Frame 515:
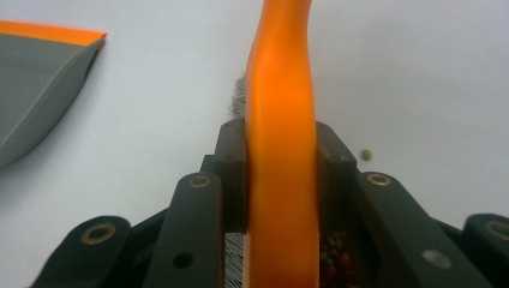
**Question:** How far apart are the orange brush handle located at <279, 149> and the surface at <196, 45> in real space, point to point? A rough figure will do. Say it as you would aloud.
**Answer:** five inches

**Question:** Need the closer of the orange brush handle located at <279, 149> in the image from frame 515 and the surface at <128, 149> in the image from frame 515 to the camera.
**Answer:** the orange brush handle located at <279, 149> in the image from frame 515

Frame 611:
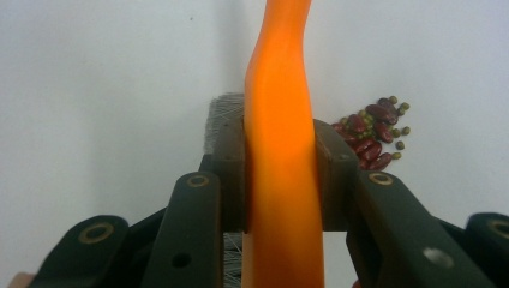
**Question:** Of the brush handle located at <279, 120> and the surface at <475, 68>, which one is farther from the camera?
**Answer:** the surface at <475, 68>

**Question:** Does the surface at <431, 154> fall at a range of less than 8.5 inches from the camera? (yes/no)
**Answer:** yes

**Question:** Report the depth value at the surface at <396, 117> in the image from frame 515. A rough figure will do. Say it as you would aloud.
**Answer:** five inches

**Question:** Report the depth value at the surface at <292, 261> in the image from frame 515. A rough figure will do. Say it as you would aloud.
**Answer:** three inches

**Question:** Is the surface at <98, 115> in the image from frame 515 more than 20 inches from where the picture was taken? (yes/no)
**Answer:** no

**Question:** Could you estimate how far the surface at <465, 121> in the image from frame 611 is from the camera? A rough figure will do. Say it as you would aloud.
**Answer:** six inches

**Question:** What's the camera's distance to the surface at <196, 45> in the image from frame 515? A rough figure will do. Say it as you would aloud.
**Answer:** seven inches

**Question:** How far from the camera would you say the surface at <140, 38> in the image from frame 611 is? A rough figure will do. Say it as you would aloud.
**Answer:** six inches

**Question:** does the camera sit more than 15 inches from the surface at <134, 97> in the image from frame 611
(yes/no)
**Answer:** no

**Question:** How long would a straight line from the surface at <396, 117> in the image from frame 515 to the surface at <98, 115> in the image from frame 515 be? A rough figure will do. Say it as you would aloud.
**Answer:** seven inches

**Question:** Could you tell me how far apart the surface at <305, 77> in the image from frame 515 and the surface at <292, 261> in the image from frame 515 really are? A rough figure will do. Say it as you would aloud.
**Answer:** two inches

